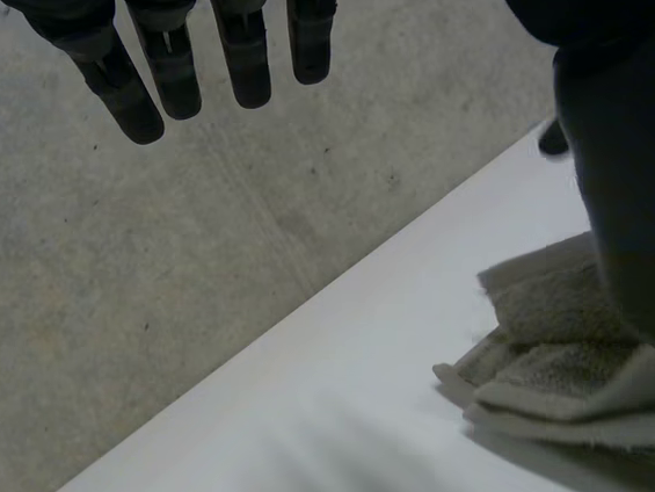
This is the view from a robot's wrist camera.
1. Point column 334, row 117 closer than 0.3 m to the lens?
No
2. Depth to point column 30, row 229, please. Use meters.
0.520 m
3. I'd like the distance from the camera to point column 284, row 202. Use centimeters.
64.9 cm
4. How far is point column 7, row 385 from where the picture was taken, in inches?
20.0 in
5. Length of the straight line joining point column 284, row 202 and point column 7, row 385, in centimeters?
40.1 cm
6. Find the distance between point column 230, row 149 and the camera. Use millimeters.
618 mm
